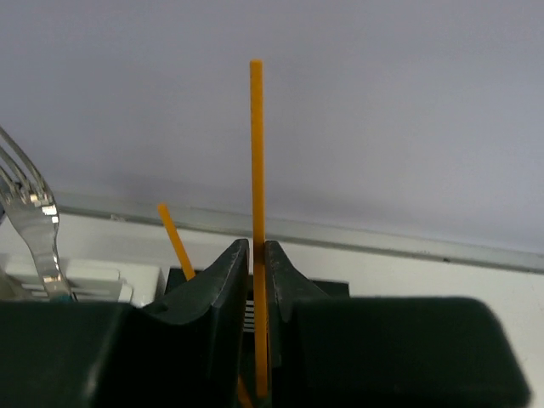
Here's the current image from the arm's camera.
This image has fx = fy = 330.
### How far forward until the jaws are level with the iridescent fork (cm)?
About 2.3 cm.

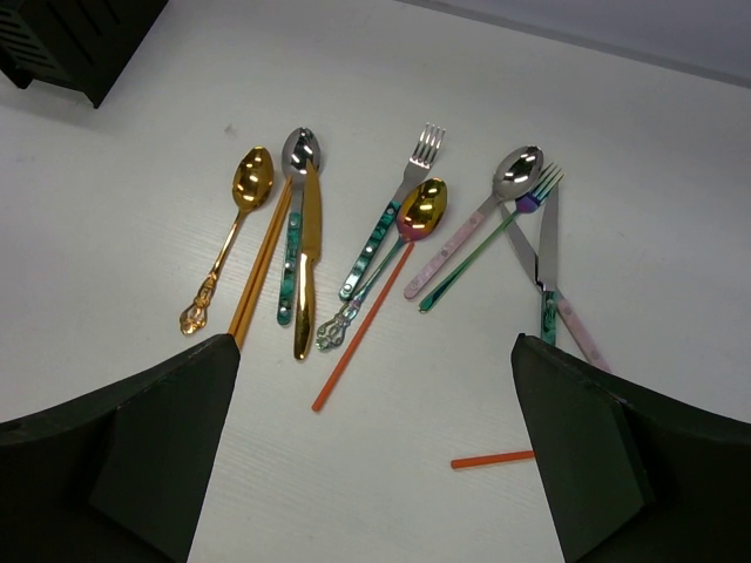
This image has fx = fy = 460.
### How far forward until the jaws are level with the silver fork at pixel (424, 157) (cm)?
About 34.6 cm.

